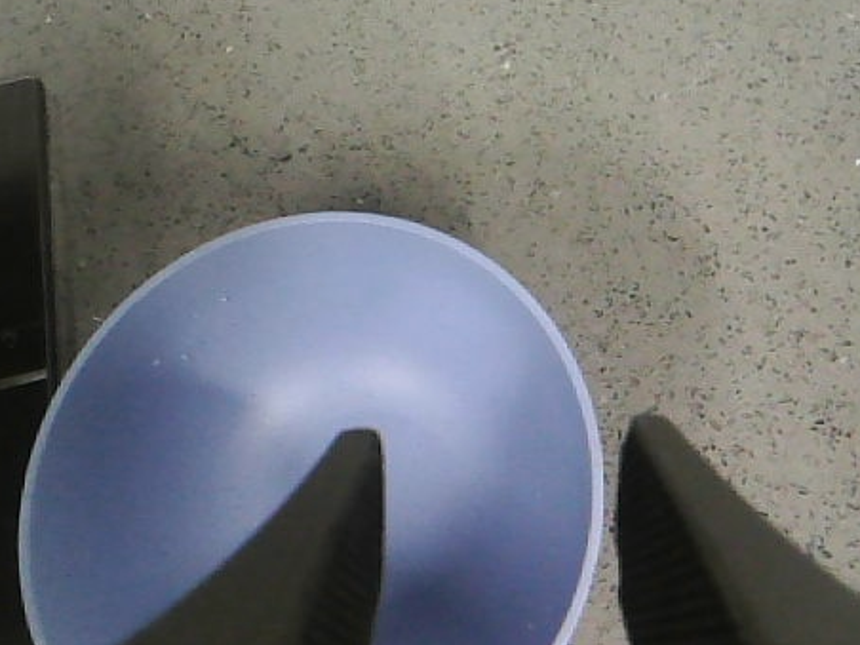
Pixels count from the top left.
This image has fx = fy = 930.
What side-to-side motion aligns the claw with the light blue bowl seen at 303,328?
0.065 m to the left
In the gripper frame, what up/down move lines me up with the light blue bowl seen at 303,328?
0.063 m down
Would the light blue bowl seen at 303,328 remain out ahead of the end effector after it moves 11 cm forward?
Yes
